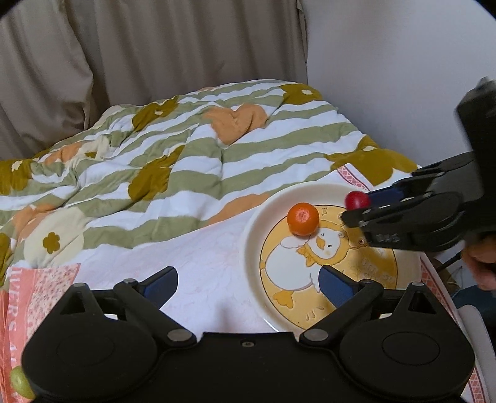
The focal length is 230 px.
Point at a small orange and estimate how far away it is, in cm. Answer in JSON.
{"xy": [303, 217], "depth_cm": 25.0}
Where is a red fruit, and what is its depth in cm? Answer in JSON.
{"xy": [355, 199], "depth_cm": 22.5}
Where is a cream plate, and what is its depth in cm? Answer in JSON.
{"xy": [281, 265], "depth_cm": 24.8}
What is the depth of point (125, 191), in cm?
59.9
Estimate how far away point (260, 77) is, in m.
1.198
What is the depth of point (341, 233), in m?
0.264
